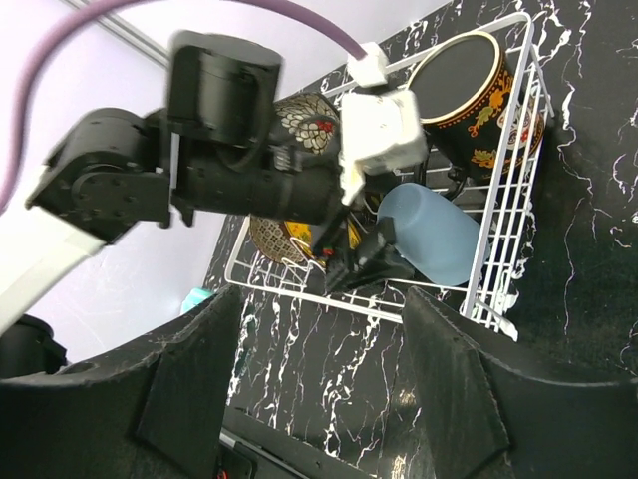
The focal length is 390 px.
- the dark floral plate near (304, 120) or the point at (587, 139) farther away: the dark floral plate near (304, 120)
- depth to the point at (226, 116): 24.0 cm
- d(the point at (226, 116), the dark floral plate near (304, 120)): 26.3 cm
